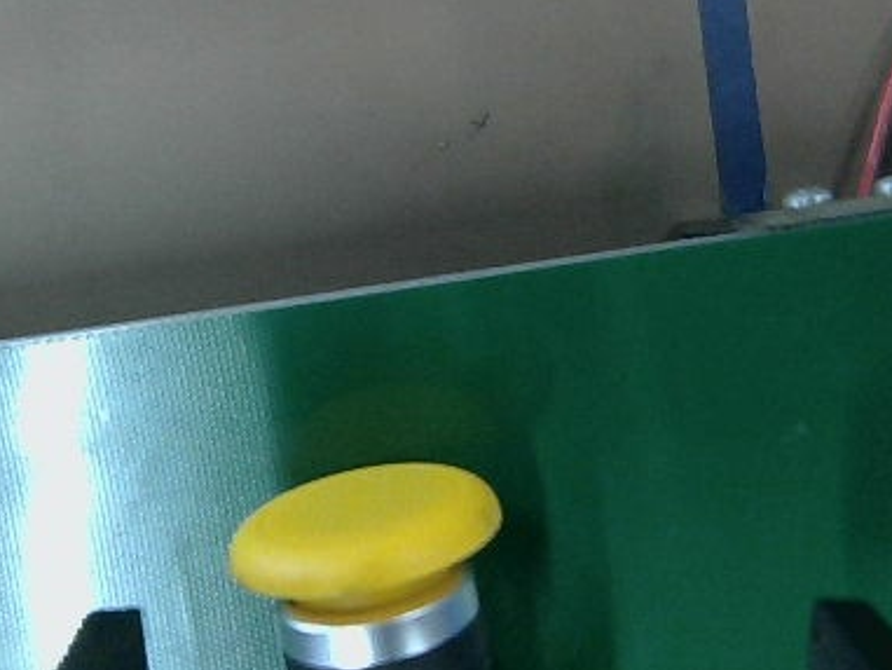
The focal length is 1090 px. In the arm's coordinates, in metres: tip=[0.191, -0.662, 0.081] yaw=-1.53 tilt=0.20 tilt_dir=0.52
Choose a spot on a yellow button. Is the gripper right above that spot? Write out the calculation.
Yellow button: at (373, 539)
Where the gripper would land: (471, 628)
Gap right in the picture ~ -0.013 m
Gap up in the picture ~ 0.015 m
Picture right, in the arm's axes = (cos(yaw), sin(yaw)) = (cos(-1.53), sin(-1.53)) = (0.041, -0.999)
Picture up, in the arm's axes = (-sin(yaw), cos(yaw)) = (0.999, 0.041)
Move = gap right * picture right + gap up * picture up = -0.013 * (0.041, -0.999) + 0.015 * (0.999, 0.041) = (0.014, 0.014) m
Goal = tip + move = (0.191, -0.662) + (0.014, 0.014) = (0.205, -0.648) m
Length of the move = sqrt(0.014**2 + 0.014**2) = 0.01980 m
Lined up (within 0.02 m)? 0.01980 < 0.02, so yes
